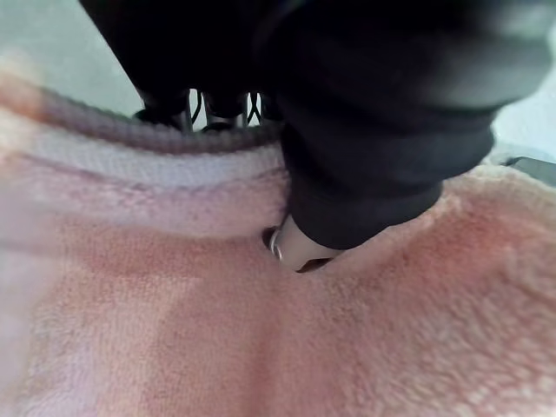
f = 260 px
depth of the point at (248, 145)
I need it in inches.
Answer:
4.1 in.
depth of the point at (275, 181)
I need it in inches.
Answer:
4.2 in.
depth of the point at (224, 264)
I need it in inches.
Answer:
4.9 in.
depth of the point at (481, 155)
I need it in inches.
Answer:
2.7 in.
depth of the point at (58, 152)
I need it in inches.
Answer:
4.8 in.
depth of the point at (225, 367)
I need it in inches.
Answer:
4.5 in.
